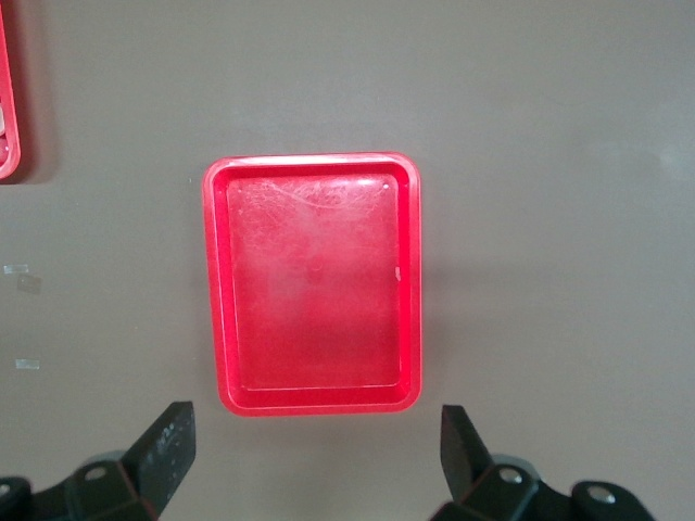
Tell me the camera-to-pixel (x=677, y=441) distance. About 58.9 centimetres
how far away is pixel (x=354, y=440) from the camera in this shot About 58.6 centimetres
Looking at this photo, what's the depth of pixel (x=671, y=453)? About 59.1 centimetres
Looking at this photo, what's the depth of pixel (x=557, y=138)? About 52.9 centimetres
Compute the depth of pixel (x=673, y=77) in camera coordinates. About 51.9 centimetres
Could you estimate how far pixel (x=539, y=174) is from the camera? About 53.5 centimetres
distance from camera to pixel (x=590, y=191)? About 53.9 centimetres
